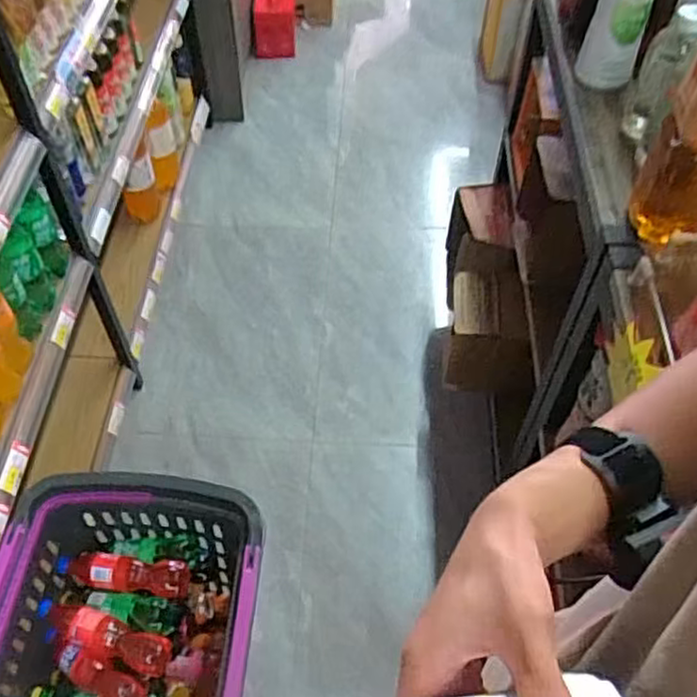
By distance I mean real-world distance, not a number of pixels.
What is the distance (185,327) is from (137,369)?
21.9 centimetres

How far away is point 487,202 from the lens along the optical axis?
186.8cm

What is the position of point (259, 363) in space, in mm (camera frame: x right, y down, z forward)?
(-266, 48, 2008)

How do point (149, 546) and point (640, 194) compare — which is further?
point (149, 546)

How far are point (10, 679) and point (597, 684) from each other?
104.6 centimetres

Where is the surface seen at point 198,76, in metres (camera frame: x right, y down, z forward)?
(-0.533, -0.941, 2.466)

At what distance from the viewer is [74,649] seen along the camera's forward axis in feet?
3.652

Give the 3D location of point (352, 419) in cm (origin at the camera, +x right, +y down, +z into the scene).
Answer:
(0.3, 20.1, 193.2)

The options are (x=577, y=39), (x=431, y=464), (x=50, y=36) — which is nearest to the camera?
(x=50, y=36)

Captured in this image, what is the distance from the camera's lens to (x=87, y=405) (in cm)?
175.5

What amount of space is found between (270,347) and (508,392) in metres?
0.694

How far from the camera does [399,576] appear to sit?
1.636 metres

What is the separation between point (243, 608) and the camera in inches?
42.60

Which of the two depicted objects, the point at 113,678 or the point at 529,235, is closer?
the point at 113,678

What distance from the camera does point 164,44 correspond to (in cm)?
209.7

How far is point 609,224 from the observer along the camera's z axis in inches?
40.75

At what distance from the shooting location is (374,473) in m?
1.817

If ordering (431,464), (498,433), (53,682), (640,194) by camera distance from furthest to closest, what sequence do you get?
(431,464)
(498,433)
(53,682)
(640,194)

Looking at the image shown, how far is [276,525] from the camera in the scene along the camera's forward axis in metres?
1.653

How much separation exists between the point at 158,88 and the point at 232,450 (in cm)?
110.3

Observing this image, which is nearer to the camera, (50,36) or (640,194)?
(640,194)

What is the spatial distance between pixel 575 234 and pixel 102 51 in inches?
43.67

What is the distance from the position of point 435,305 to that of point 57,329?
1.312m
